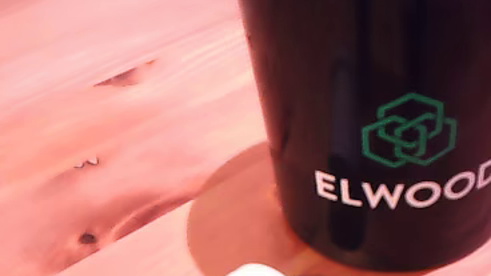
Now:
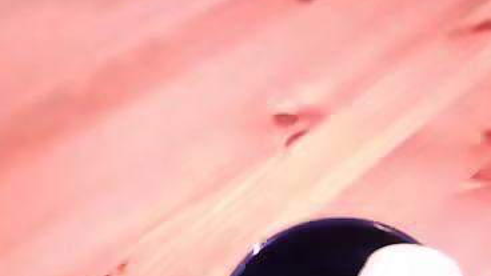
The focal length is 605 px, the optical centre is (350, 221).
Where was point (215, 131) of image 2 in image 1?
out of view
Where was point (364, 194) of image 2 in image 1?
hidden
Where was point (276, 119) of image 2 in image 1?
out of view
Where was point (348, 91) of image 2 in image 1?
out of view
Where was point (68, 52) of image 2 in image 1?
out of view
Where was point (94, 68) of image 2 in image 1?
out of view
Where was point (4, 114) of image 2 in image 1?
out of view
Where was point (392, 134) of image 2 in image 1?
out of view
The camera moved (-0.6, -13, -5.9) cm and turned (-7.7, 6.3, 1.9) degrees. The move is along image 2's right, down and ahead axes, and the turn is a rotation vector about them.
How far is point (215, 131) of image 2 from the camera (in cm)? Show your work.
In image 1: out of view, so can't triangulate
Depth by eye ≈ 37.4 cm
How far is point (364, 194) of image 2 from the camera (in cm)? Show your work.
In image 1: hidden, so can't triangulate
Depth by eye ≈ 34.7 cm
